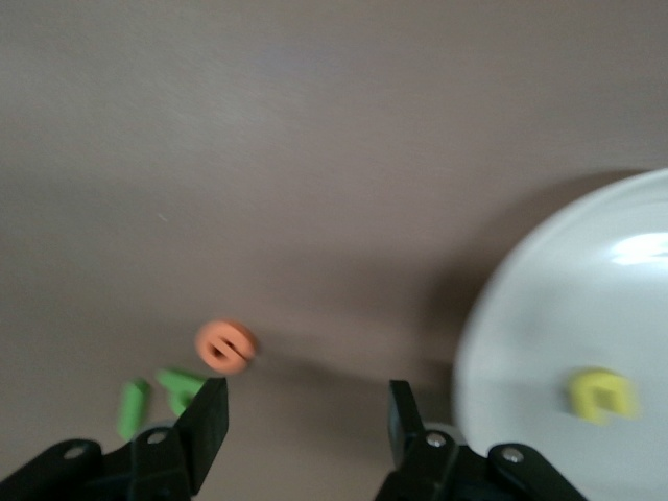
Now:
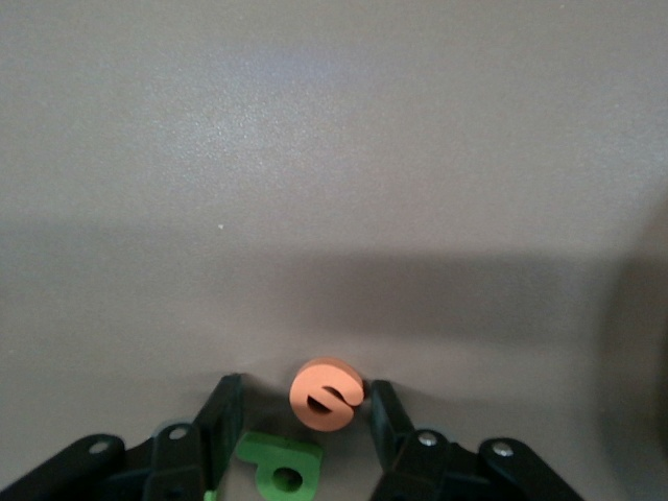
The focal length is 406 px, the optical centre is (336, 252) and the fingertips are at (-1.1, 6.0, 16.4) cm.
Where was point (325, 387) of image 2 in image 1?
[223, 340]
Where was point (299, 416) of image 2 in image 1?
[201, 356]
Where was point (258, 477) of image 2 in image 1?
[169, 397]
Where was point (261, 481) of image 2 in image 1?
[171, 401]
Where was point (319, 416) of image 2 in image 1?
[218, 360]
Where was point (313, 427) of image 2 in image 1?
[212, 366]
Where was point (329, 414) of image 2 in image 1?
[226, 361]
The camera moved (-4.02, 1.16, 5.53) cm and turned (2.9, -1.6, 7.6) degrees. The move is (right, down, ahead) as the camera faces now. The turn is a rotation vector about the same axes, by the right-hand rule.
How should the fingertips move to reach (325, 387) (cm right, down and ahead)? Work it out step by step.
Match in image 1: (223, 340)
Lens distortion: small
With the camera's turn undone = (223, 340) rotated by (-2.9, 1.6, -7.6) degrees = (248, 375)
Parallax in x = 248 - 325 = -77 px
Pixels from centre = 248 - 336 = -88 px
Depth = (focal length * move right - pixels from centre * move ahead) / parallax = (406 * (-4.02) - (-88) * 5.53) / (-77) = (-1632.12 - (-486.64)) / (-77) = -1145.48 / (-77) = 14.9 cm
Right of the camera = (x - centre x) * depth / focal length = (325 - 336) * 14.9 / 406 = -0.4 cm
Down from the camera = (y - centre y) * depth / focal length = (387 - 252) * 14.9 / 406 = 5.0 cm
From the fingertips = (right, down, depth) - fingertips = (-0.4, 5.0, 14.9) - (-1.1, 6.0, 16.4) = (0.7, -1.0, -1.5) cm
Between the fingers? maybe
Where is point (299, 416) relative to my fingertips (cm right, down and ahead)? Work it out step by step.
Match in image 1: (201, 356)
Lens distortion: small
With the camera's turn undone = (201, 356) rotated by (-2.9, 1.6, -7.6) degrees = (228, 394)
Parallax in x = 228 - 299 = -71 px
Pixels from centre = 228 - 336 = -108 px
Depth = (focal length * move right - pixels from centre * move ahead) / parallax = (406 * (-4.02) - (-108) * 5.53) / (-71) = (-1632.12 - (-597.24)) / (-71) = -1034.88 / (-71) = 14.6 cm
Right of the camera = (x - centre x) * depth / focal length = (299 - 336) * 14.6 / 406 = -1.3 cm
Down from the camera = (y - centre y) * depth / focal length = (416 - 252) * 14.6 / 406 = 5.9 cm
From the fingertips = (right, down, depth) - fingertips = (-1.3, 5.9, 14.6) - (-1.1, 6.0, 16.4) = (-0.2, -0.1, -1.8) cm
Between the fingers? yes
